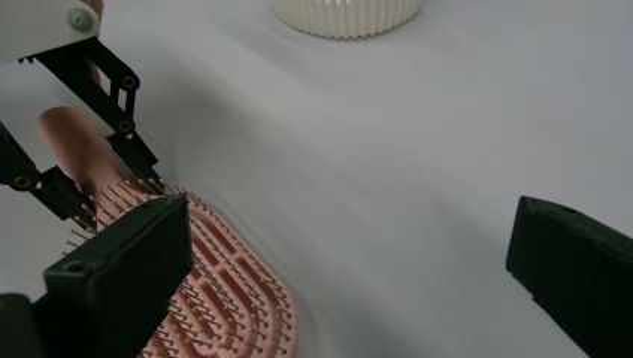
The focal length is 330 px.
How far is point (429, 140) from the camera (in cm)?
19.4
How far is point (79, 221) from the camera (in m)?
0.163
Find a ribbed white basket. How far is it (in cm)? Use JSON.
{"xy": [335, 18], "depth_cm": 24.3}
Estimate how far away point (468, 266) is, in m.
0.149
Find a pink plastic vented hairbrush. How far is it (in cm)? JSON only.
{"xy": [232, 316], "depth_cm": 13.7}
